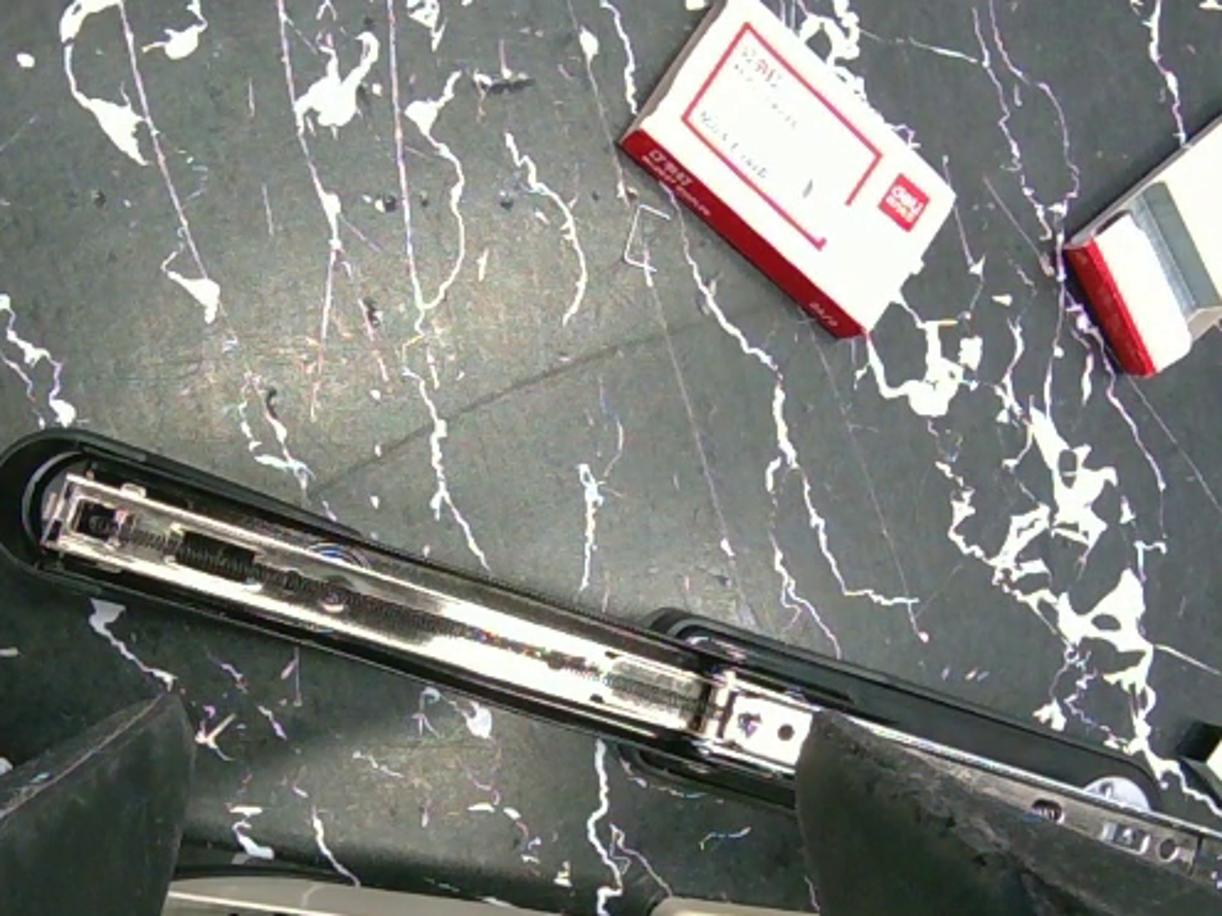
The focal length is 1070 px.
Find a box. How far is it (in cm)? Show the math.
Position in the image: (756, 137)
Opposite edges: (676, 63), (911, 270)
Size in pixels = √((911 − 676)² + (270 − 63)²) = 313 px
True size ≈ 6.9 cm
Depth = focal length × true size / size in pixels = 1070 × 6.9 / 313 = 23.6 cm
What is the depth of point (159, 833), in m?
0.14
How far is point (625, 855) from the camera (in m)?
0.25
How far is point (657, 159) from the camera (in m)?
0.22
